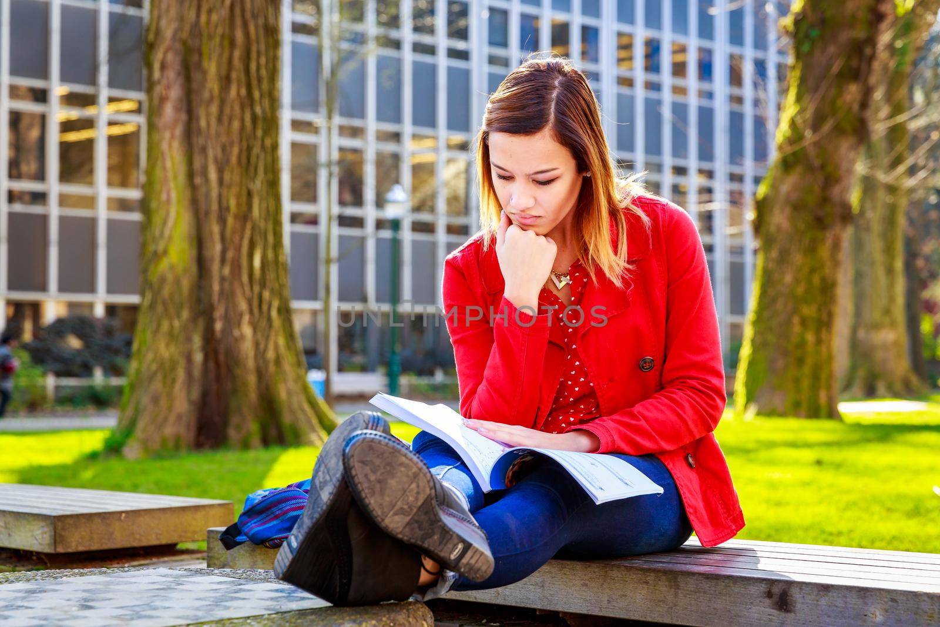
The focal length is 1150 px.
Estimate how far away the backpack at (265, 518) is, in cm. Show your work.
Opposite edges: (225, 547), (310, 479)
Physical size ≈ 31.0 cm
Size in the image = √((310 - 225)² + (547 - 479)²) = 109 px
Distance = focal length × physical size / size in the image = 1150 × 31.0 / 109 = 327.1 cm
